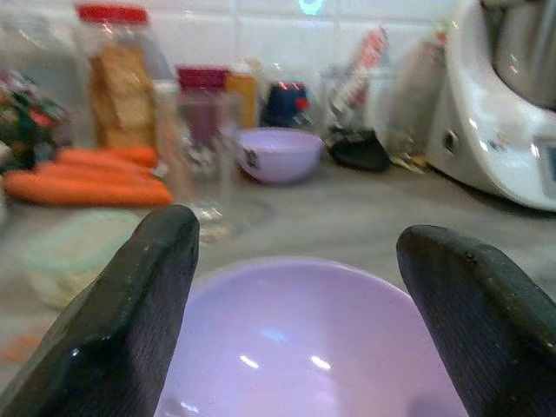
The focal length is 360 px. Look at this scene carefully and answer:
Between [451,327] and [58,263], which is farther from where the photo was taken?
[58,263]

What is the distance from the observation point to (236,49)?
25.76 inches

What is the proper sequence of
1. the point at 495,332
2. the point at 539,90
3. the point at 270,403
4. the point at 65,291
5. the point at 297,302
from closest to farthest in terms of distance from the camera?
the point at 495,332
the point at 270,403
the point at 297,302
the point at 65,291
the point at 539,90

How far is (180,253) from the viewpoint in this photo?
8.2cm

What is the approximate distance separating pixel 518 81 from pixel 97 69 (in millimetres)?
627

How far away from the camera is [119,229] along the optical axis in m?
0.303

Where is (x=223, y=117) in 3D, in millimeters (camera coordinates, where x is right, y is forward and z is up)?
(-52, 320, 83)

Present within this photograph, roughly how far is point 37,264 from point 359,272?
230 millimetres

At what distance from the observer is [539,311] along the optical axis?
2.37 inches

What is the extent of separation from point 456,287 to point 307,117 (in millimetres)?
574

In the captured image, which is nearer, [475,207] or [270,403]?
[270,403]

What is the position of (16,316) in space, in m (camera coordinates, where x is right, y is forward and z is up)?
(-0.199, 0.264, -0.081)

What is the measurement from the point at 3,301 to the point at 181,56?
515mm

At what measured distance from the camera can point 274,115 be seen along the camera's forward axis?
0.628 meters

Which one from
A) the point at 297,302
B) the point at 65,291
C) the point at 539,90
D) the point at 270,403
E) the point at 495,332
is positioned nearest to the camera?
the point at 495,332

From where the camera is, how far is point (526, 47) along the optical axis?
0.488 m

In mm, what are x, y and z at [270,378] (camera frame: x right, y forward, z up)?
(-6, 203, -98)

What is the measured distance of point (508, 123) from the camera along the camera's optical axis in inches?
18.64

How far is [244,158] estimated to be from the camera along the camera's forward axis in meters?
0.510

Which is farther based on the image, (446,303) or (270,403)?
(270,403)

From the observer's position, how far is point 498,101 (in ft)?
1.591

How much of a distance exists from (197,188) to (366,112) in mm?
395

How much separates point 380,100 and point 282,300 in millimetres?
501
